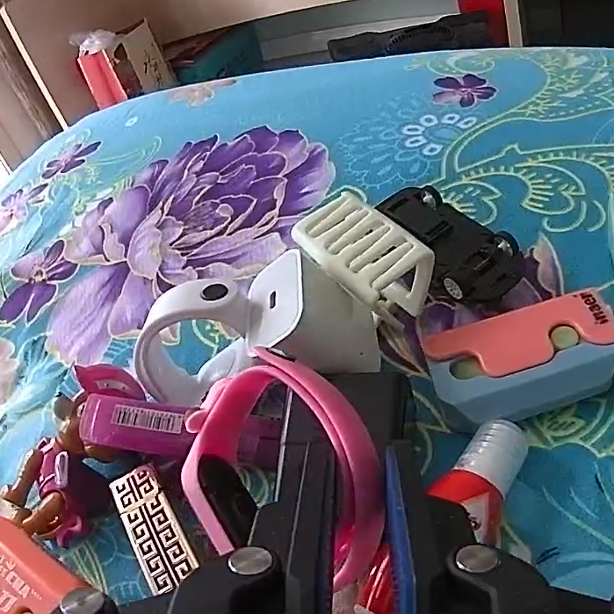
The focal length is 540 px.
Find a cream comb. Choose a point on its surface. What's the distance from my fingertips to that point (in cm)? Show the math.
Where the fingertips would meet: at (357, 467), depth ≈ 12.9 cm
Cream comb: at (364, 241), depth ≈ 19.8 cm
Forward = object depth - fingertip depth = 19.8 - 12.9 = 6.9 cm
Right of the fingertips ≈ 0.3 cm
Down from the fingertips ≈ -6.5 cm
Total distance = √(forward² + right² + down²) = √(6.9² + 0.3² + (-6.5)²) = 9.5 cm
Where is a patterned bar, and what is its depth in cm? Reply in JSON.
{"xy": [152, 522], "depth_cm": 16.9}
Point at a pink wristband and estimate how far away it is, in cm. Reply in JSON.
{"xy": [328, 417], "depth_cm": 12.6}
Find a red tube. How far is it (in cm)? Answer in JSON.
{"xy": [468, 479], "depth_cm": 15.2}
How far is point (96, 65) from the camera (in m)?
1.197
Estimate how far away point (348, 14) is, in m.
1.501
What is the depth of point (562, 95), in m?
0.302
